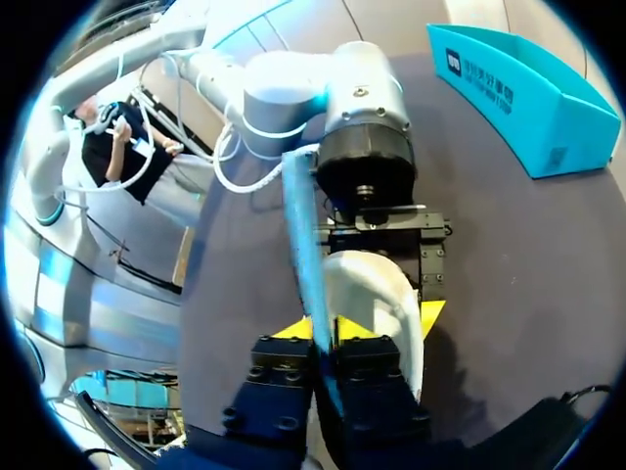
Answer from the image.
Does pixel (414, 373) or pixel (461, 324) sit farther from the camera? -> Pixel (461, 324).
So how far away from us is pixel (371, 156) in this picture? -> About 0.109m.
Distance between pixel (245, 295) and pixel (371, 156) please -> About 0.252m.
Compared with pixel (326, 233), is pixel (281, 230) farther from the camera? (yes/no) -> Yes.
